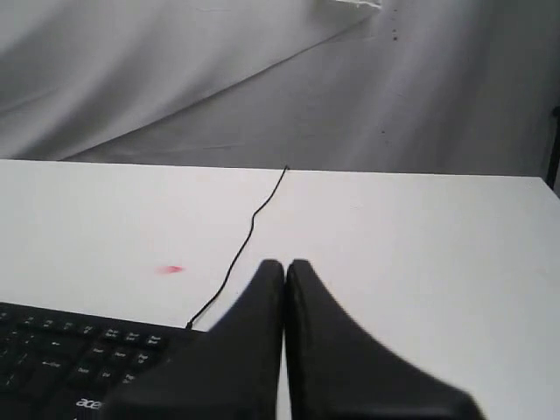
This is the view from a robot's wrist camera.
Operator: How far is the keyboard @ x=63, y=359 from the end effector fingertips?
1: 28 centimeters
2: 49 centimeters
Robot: 1: 28 centimeters
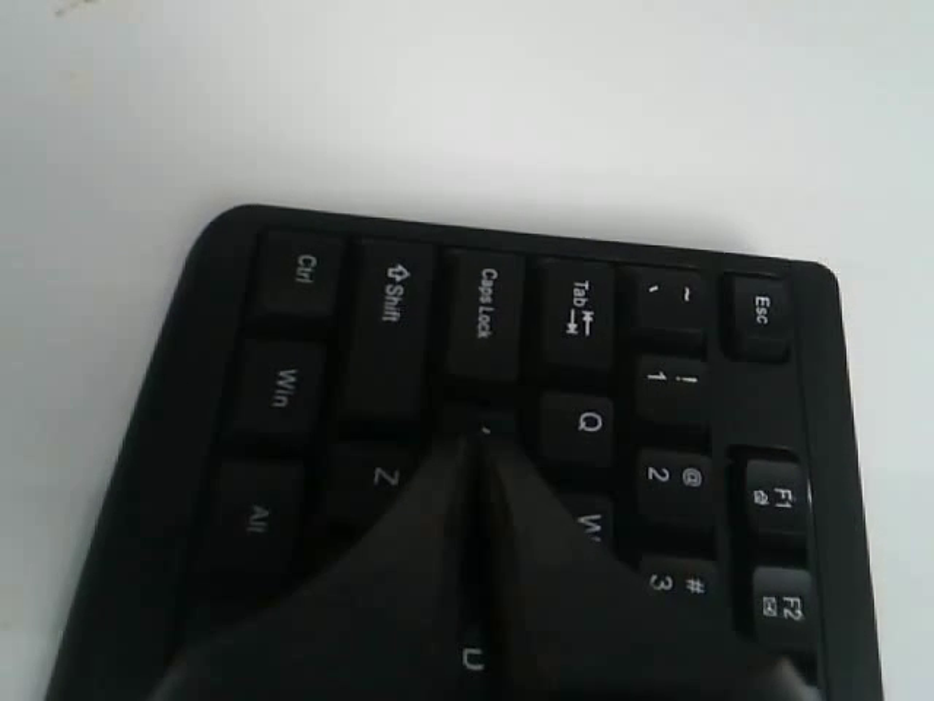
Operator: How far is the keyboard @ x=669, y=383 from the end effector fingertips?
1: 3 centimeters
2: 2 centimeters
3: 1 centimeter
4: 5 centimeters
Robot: 4: 5 centimeters
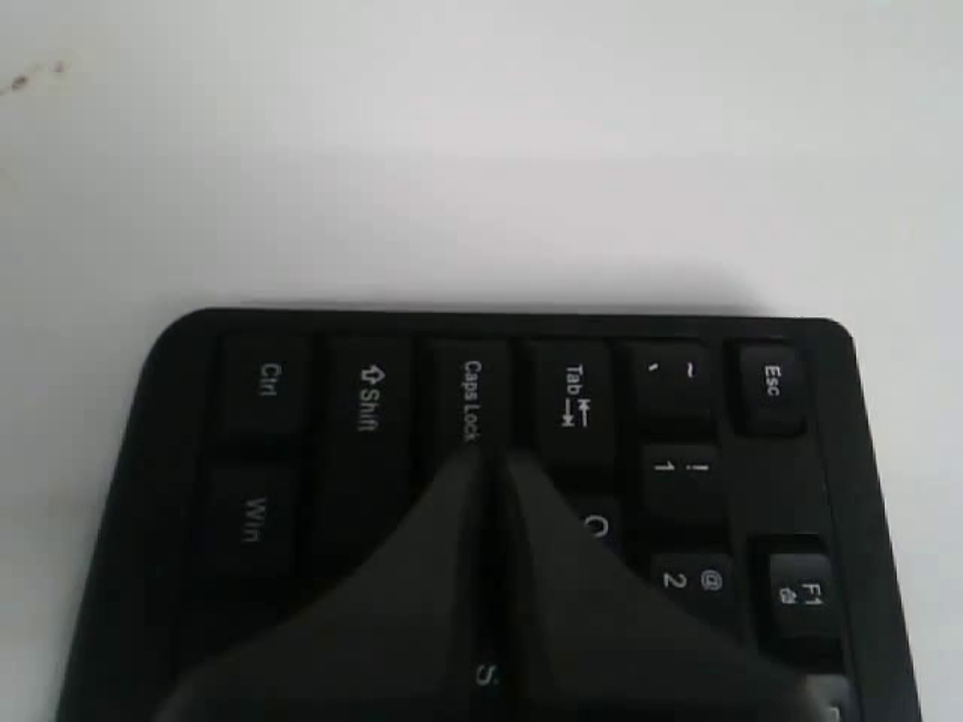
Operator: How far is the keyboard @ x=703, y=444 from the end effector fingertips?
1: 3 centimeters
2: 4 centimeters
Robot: 2: 4 centimeters
